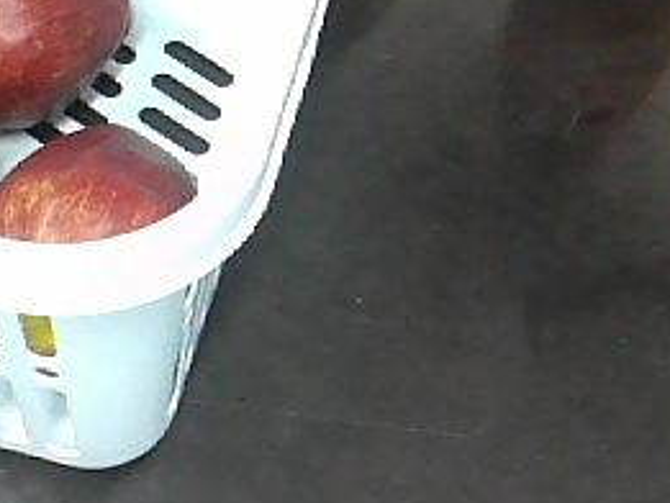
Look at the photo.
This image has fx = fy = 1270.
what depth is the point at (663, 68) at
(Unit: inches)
Approximately 21.2 in.
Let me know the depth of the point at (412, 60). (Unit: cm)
Approximately 52.5 cm.
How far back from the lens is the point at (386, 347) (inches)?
Approximately 17.2 in.
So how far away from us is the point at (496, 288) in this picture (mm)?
Approximately 458 mm.
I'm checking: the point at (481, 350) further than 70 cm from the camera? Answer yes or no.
No.
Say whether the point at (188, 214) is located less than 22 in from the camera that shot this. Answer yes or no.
Yes.
